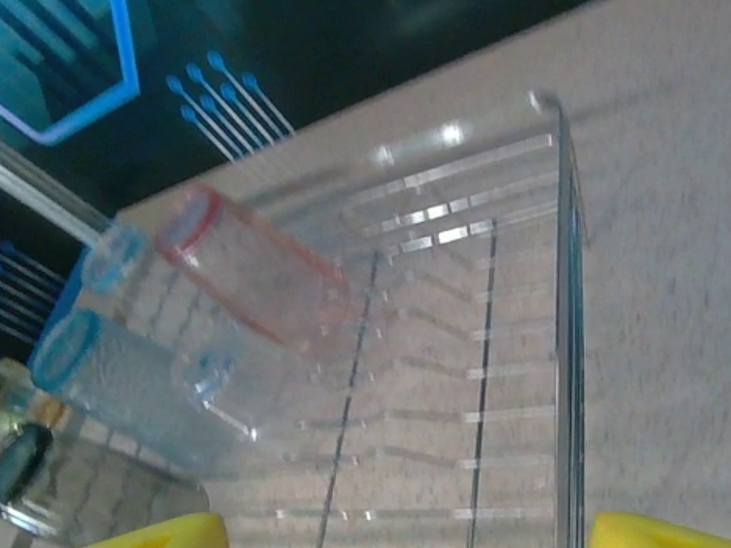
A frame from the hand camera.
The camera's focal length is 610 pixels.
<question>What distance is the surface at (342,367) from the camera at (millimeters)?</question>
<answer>504 millimeters.</answer>
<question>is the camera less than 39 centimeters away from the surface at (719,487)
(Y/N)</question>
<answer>Y.</answer>
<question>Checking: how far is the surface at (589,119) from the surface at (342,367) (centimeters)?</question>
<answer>29.0 centimeters.</answer>
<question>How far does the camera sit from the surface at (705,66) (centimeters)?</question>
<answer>46.6 centimeters.</answer>
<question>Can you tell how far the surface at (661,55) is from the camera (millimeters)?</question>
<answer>500 millimeters.</answer>
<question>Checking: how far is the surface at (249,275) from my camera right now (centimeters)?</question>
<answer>44.5 centimeters.</answer>
